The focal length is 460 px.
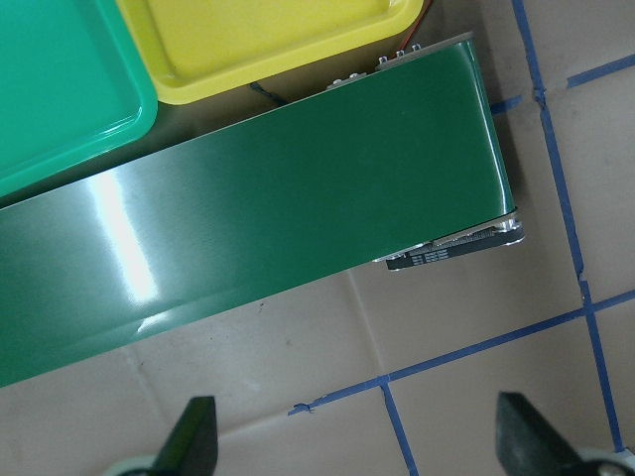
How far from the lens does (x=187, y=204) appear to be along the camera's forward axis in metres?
0.387

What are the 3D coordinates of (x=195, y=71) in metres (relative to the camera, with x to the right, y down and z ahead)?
(-0.120, -0.153, 0.430)

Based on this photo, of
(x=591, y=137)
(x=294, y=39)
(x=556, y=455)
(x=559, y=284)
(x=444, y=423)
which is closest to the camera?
(x=556, y=455)

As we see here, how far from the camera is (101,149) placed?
41.6 cm

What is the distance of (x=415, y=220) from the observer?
397mm

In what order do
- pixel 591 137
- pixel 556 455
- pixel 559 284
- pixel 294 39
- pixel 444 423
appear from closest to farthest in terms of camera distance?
pixel 556 455 → pixel 294 39 → pixel 591 137 → pixel 559 284 → pixel 444 423

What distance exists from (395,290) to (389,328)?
0.044 m

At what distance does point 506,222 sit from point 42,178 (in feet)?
1.393

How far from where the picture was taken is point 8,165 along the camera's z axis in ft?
1.444

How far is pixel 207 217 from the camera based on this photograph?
391 millimetres

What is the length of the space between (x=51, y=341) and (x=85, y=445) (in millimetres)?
180

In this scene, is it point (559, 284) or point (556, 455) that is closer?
point (556, 455)

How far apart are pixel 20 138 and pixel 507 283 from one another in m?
0.511

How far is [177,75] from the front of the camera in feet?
1.396

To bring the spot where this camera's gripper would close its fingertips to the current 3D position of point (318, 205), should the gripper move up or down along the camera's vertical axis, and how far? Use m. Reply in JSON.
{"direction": "up", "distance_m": 0.085}

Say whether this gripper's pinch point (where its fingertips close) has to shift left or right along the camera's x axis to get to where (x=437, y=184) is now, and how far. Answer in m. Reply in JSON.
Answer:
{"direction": "right", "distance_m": 0.086}

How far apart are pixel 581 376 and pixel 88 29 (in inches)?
24.67

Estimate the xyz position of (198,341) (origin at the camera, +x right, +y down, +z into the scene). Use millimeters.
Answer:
(-133, 115, 492)

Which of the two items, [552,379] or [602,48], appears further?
[552,379]

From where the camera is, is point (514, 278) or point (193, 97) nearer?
point (193, 97)

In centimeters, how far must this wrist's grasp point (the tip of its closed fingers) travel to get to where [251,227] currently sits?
25.4

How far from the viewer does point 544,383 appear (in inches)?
20.53

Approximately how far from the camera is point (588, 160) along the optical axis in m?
0.466

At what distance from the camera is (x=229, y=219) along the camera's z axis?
0.391 meters

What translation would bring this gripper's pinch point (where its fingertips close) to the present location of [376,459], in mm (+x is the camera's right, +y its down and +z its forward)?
(51, 202, 374)

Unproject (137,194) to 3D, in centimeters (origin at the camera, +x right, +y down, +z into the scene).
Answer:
(-15.6, -3.4, 38.4)

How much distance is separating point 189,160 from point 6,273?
188 mm
